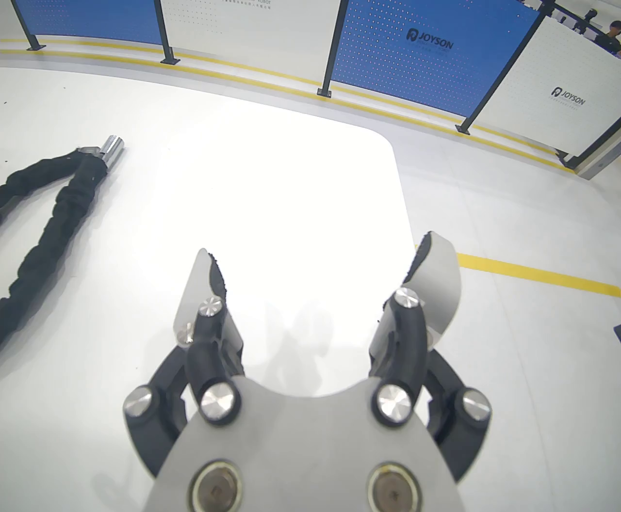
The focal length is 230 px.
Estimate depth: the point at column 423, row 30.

162 centimeters.

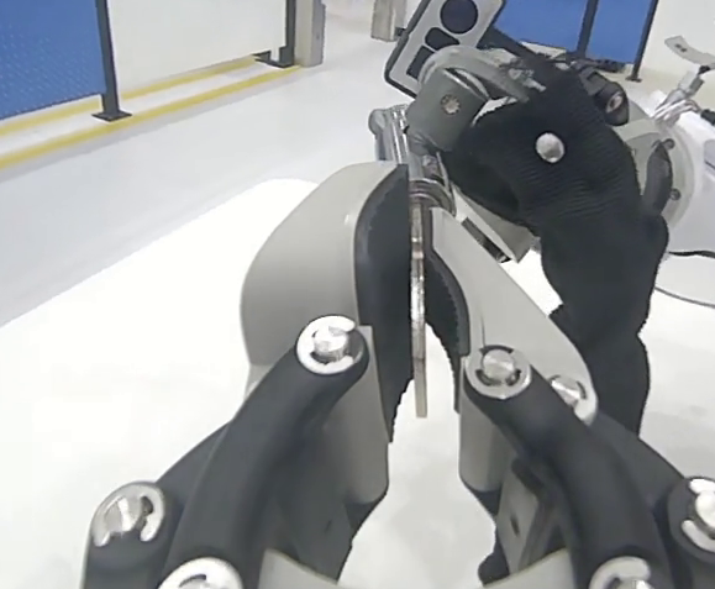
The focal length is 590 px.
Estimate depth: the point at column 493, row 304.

10 centimeters.

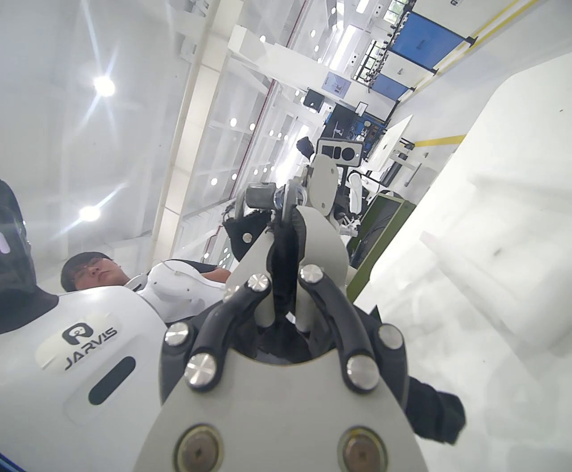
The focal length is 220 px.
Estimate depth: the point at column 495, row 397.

20 centimeters.

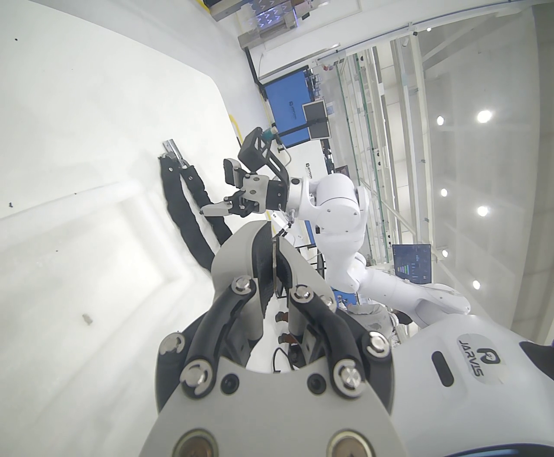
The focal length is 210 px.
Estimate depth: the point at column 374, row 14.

282 centimeters.

